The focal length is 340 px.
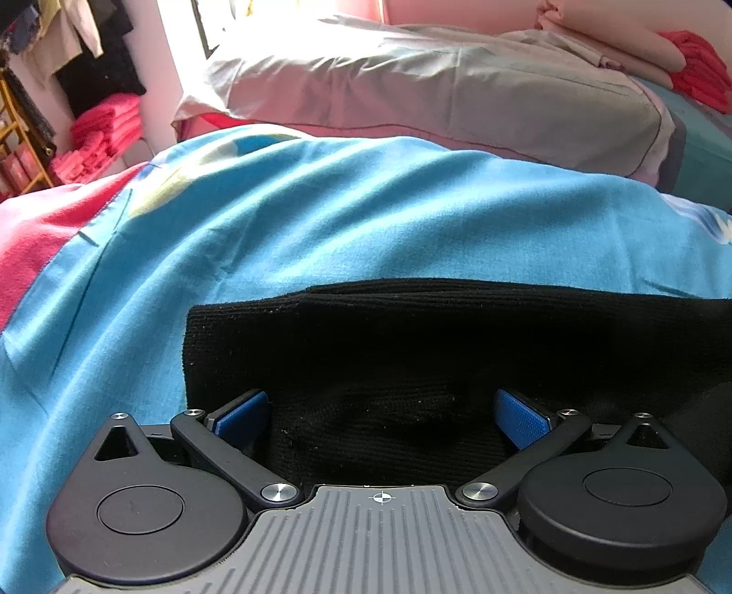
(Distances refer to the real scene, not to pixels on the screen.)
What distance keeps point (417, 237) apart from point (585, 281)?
106mm

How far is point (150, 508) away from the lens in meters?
0.048

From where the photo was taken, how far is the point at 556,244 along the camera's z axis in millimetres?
193

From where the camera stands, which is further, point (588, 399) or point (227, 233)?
point (227, 233)

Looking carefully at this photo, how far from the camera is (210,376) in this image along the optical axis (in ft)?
0.447

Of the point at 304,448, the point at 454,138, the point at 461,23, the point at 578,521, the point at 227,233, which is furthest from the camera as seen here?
the point at 461,23

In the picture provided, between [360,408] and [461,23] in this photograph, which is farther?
[461,23]

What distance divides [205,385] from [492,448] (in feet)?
0.411

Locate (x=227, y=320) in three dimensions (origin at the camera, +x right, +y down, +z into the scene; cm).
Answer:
(-6.4, 0.5, 13.8)

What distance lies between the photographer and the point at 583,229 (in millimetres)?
199

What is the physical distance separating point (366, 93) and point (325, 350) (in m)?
0.591

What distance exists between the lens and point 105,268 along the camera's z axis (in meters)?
0.185

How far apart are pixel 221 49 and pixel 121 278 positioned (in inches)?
33.38

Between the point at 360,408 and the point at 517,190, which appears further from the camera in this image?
the point at 517,190

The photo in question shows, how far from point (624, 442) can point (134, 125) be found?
193.0cm

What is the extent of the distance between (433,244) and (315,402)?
108 mm

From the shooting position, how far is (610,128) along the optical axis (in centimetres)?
48.7

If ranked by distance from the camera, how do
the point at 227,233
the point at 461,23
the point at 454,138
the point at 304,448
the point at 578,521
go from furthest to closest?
the point at 461,23, the point at 454,138, the point at 227,233, the point at 304,448, the point at 578,521

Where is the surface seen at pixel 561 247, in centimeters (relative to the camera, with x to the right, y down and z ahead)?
(11.6, -3.9, 19.1)

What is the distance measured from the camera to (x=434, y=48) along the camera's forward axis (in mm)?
572

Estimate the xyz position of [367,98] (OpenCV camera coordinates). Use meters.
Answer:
(-0.018, -0.399, 0.558)

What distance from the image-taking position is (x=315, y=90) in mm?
556

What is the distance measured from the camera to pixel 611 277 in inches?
7.00
